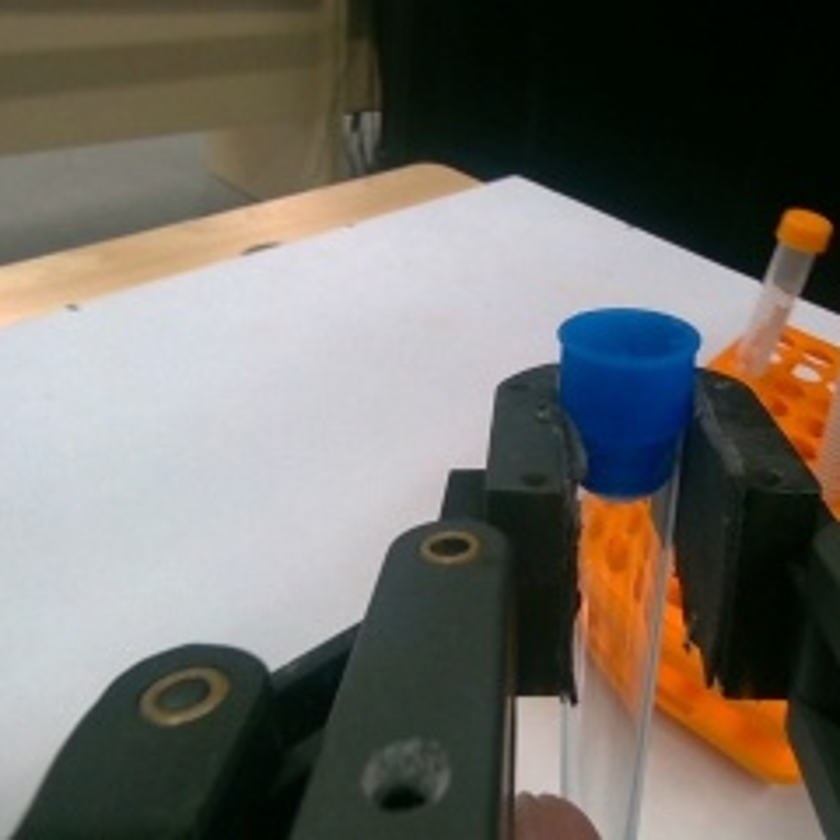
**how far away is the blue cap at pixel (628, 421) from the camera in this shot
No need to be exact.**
The blue cap at pixel (628, 421) sits about 0.09 meters away.

